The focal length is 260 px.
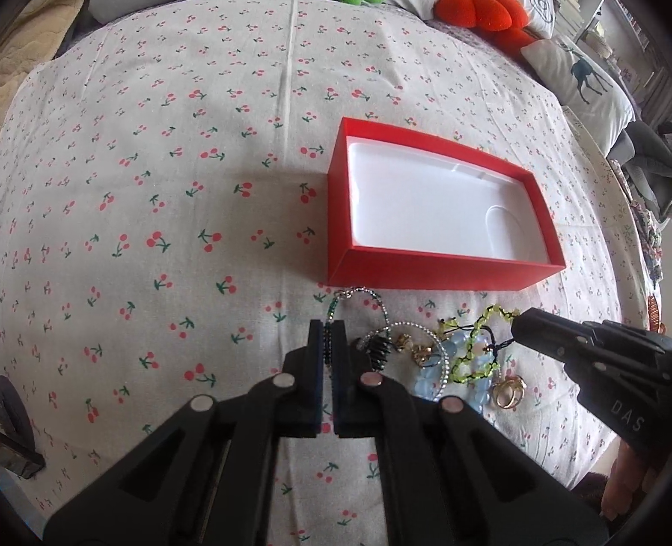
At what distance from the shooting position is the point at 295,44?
0.743 ft

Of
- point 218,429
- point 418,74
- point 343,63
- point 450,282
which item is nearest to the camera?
point 218,429

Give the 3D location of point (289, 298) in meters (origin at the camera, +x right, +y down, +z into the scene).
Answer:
(-0.027, 0.015, 0.153)

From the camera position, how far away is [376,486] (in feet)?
0.405

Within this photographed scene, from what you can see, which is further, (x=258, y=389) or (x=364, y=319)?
(x=364, y=319)

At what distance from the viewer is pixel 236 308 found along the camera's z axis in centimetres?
14.1

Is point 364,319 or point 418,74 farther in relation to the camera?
point 418,74

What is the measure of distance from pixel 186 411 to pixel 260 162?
167 millimetres

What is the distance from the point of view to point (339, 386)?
78 millimetres

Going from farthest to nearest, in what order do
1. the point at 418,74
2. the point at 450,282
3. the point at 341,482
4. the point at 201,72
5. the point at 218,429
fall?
the point at 418,74 → the point at 201,72 → the point at 450,282 → the point at 341,482 → the point at 218,429

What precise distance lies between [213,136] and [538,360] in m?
0.340

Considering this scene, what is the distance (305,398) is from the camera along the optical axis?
0.244 feet

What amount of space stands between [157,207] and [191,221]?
30 mm

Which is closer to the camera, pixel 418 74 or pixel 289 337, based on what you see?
pixel 289 337

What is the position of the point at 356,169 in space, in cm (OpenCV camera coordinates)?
(1.3, -6.3, 15.2)

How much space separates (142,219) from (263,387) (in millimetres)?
144

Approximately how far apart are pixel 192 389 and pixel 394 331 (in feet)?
0.421

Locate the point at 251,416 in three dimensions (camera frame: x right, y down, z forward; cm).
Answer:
(-2.3, 4.1, 6.4)

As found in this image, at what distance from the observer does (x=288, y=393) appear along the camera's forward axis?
7.4cm

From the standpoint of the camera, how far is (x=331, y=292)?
163 mm

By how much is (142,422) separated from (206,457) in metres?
0.106

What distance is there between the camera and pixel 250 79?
0.197m

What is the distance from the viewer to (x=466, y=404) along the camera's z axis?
0.215 feet
